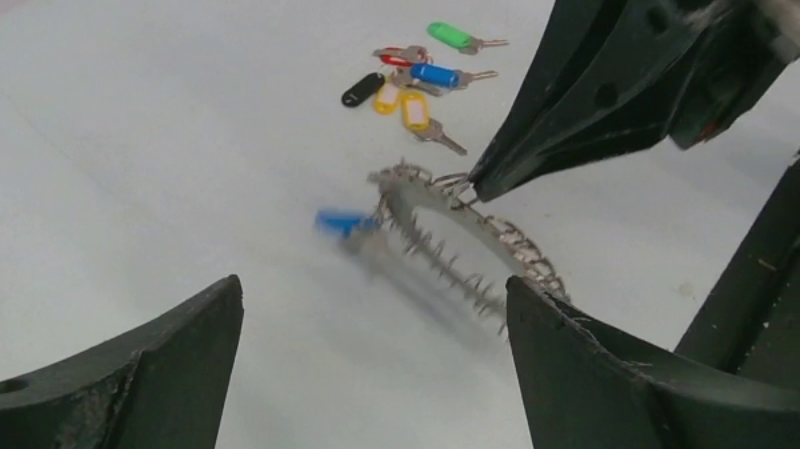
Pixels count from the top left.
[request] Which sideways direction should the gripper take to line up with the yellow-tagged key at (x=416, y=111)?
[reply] right
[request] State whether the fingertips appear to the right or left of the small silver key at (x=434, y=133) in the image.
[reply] left
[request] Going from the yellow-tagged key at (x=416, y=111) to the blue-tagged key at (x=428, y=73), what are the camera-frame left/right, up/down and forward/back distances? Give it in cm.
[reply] right by 1.3cm, then up by 4.0cm, then forward by 1.6cm
